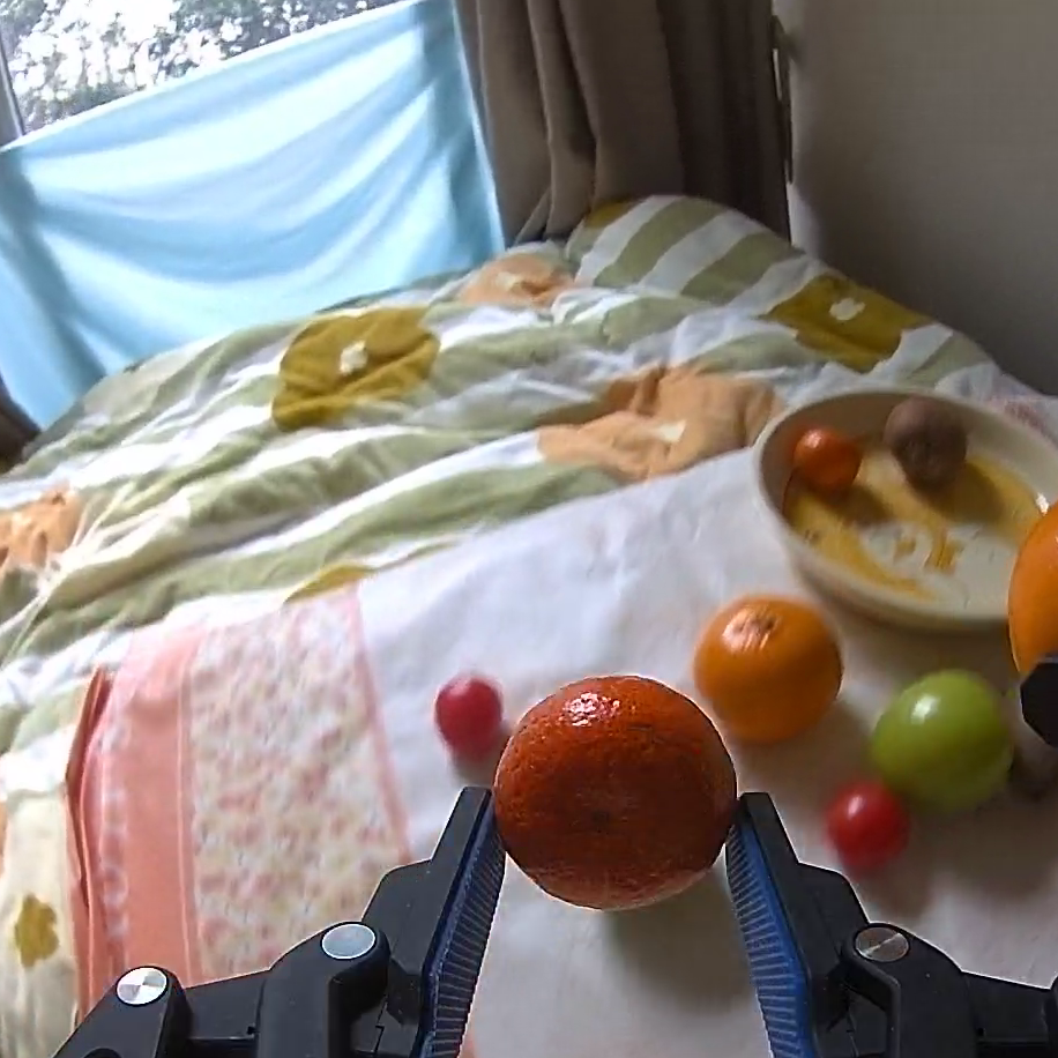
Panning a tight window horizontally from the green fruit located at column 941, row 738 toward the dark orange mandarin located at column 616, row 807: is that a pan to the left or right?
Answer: left
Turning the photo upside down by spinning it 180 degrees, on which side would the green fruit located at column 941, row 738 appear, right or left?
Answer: left
